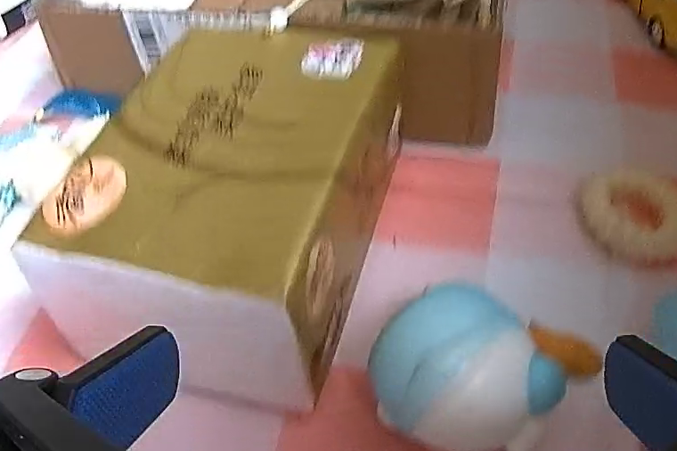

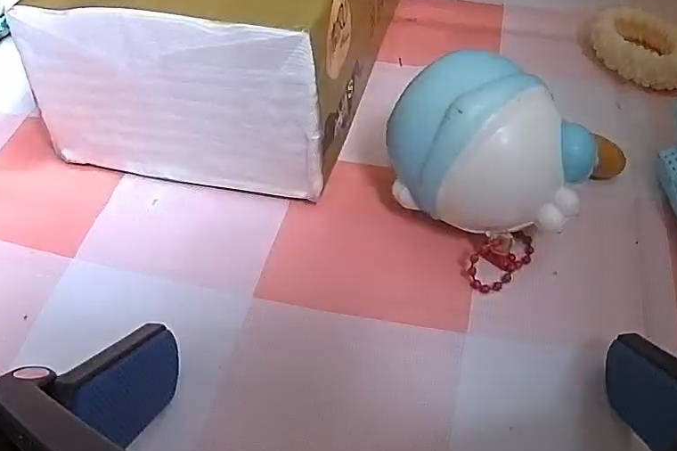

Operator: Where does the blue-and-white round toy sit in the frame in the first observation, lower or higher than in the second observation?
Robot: lower
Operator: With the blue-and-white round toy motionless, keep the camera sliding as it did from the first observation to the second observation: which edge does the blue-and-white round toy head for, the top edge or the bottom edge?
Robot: the top edge
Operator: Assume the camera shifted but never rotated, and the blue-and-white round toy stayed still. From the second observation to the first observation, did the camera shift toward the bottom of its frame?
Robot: no
